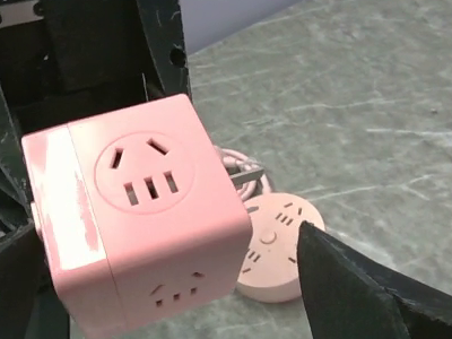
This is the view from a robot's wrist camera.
To avoid crossing, the arm entering from the image's left edge should take which object, the round pink socket hub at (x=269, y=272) or the plug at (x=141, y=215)?
=> The plug
Pushing the round pink socket hub over toward the plug: right or left, camera view?
=> Left
Using a depth slice that isolates whichever of the plug and the round pink socket hub is nearer, would the slice contain the round pink socket hub?
=> No
If a fog effect that thickens with distance were added to this image, which of the plug or the round pink socket hub would stay more clearly visible?
=> The plug
